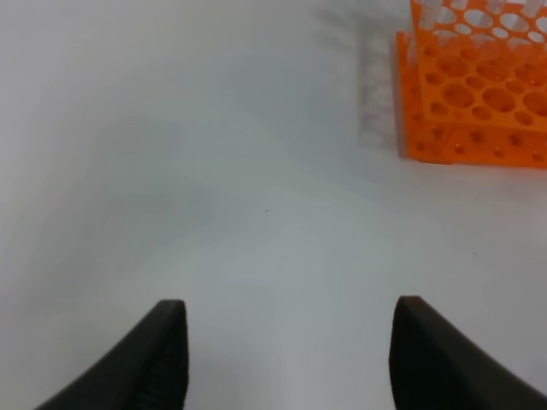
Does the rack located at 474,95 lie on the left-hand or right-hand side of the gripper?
Right.
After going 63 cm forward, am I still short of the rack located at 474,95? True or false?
False.
